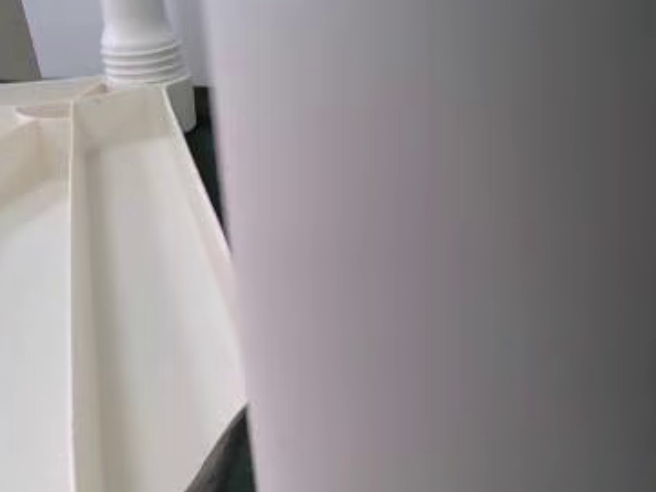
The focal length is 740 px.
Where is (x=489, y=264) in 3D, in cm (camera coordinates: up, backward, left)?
(-0.1, -5.1, -1.1)

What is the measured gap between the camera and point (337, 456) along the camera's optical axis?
0.061 metres

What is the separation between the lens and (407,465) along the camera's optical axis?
0.058m

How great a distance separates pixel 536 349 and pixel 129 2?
1.672 ft

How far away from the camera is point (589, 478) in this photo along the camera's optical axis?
5.4 cm

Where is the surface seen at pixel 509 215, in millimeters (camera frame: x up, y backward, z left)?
(2, -49, -12)

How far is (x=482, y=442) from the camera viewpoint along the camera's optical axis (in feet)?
0.181

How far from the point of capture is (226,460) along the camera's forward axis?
0.077m

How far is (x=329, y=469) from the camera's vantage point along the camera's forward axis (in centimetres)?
6.2

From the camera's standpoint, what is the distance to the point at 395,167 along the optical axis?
5.2 cm

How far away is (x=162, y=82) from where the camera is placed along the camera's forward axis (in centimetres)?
51.4

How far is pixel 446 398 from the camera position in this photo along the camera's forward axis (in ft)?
0.181

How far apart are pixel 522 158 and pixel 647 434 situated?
0.023m

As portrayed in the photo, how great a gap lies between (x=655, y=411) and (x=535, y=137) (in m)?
0.022

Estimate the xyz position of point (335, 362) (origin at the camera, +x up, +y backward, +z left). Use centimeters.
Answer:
(-1.0, -6.0, -0.1)

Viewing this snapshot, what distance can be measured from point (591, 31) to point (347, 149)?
0.019m
